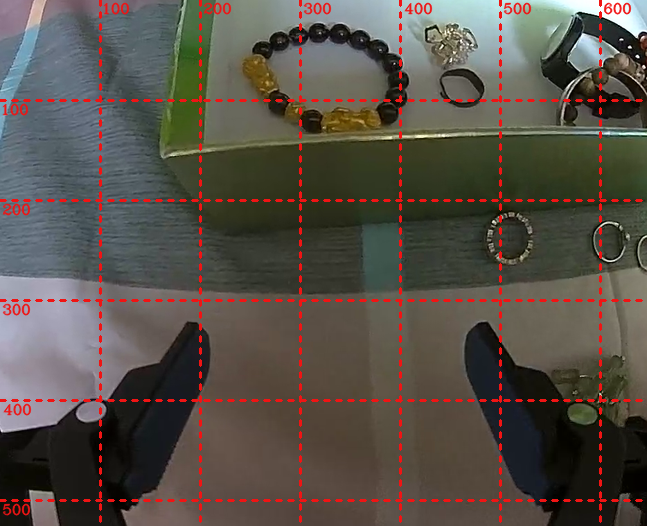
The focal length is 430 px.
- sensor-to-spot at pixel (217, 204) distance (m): 0.13
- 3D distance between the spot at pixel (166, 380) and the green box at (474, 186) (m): 0.11
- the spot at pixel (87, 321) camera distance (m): 0.16
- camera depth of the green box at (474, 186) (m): 0.13
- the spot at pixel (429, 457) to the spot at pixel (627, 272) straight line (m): 0.12
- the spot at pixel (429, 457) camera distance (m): 0.15
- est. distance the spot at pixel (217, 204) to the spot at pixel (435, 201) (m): 0.07
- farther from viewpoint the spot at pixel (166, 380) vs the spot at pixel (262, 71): spot at pixel (262, 71)
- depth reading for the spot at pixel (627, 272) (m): 0.16
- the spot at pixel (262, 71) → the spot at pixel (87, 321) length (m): 0.13
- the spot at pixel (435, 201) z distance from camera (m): 0.14
